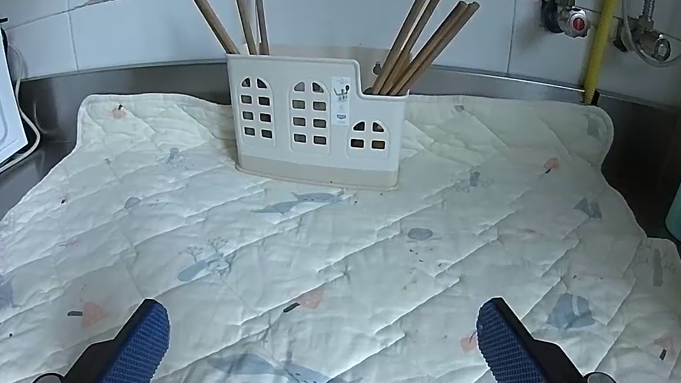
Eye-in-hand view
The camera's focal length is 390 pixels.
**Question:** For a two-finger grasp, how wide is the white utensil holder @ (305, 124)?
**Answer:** That'd be about 18.7 cm.

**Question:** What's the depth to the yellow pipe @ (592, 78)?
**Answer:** Around 41.6 cm.

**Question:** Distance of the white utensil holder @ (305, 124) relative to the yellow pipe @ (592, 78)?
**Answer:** They're about 38.7 cm apart.

